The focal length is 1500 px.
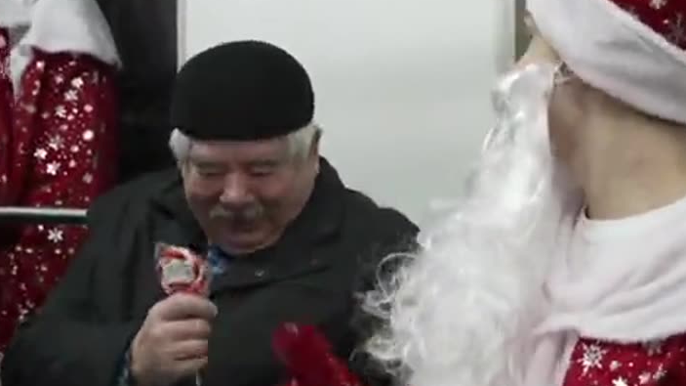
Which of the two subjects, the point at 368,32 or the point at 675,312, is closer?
the point at 675,312

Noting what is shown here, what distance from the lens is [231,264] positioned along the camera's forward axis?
1.98 m

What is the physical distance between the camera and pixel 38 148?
8.62ft

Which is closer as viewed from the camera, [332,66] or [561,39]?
[561,39]

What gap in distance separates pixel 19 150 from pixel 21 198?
84mm

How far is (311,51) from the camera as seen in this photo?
256 centimetres

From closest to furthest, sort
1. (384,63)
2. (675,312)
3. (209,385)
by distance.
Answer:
(675,312)
(209,385)
(384,63)

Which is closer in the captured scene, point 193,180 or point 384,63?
point 193,180

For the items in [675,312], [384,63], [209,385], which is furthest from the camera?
[384,63]

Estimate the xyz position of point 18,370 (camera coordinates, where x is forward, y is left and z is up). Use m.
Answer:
(2.00, 0.43, -0.24)

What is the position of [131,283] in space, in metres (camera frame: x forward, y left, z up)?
(2.01, 0.28, -0.12)

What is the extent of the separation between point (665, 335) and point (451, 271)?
0.30 metres

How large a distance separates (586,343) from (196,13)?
4.80 feet

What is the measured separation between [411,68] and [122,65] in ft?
2.37

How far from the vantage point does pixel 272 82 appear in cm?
193

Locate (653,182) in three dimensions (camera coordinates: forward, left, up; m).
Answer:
(1.50, -0.31, 0.01)

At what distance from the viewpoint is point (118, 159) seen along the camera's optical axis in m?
2.83

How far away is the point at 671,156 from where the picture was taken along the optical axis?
151 centimetres

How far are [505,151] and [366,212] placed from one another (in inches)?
16.7

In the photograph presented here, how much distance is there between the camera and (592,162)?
5.00 ft

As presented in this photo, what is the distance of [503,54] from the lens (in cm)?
225

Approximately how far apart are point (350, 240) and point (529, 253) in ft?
1.43

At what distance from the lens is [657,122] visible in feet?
4.93
